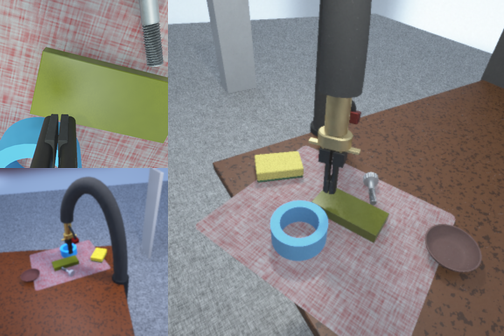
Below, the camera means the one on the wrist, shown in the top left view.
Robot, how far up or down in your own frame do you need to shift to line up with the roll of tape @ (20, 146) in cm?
Around 3.6 centimeters down, I think.
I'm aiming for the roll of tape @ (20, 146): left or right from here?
Left.
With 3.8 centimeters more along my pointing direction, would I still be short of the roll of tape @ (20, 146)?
No.
